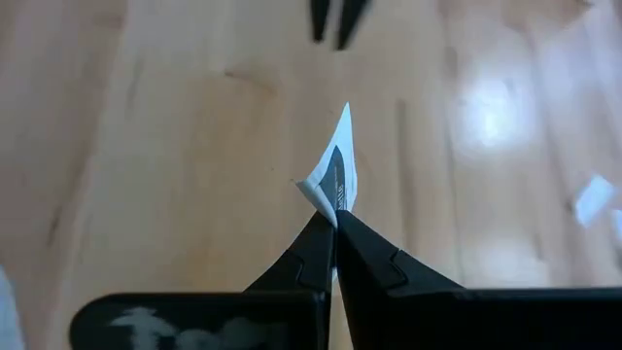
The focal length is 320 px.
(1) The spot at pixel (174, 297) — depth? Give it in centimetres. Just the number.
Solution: 3.5
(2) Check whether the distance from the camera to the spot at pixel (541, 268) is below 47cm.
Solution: yes
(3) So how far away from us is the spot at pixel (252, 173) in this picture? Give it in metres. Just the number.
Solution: 0.177
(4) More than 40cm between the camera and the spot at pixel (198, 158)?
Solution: no
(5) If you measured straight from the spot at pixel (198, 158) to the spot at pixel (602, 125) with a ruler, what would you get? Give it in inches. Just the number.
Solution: 15.6
